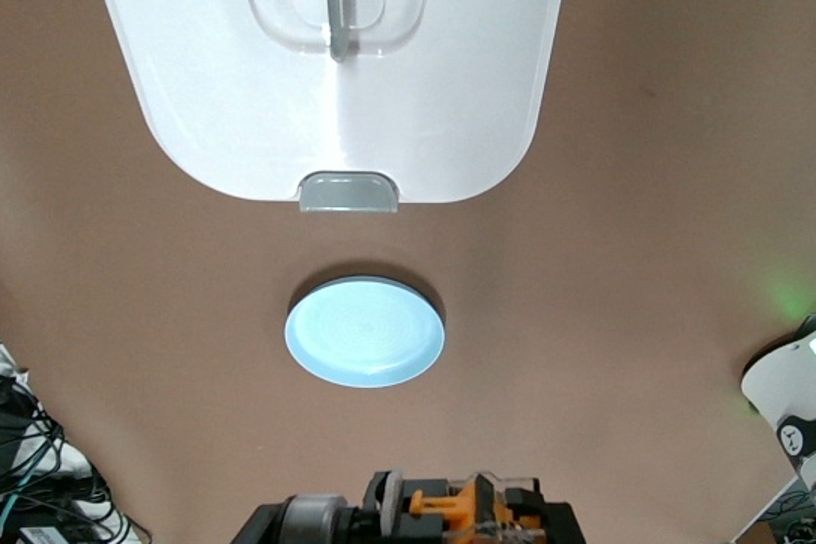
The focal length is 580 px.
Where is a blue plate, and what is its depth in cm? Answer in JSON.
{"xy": [362, 332], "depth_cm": 70.2}
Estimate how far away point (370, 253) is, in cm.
62.5
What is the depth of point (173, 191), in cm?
55.4
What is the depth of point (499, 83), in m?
0.344
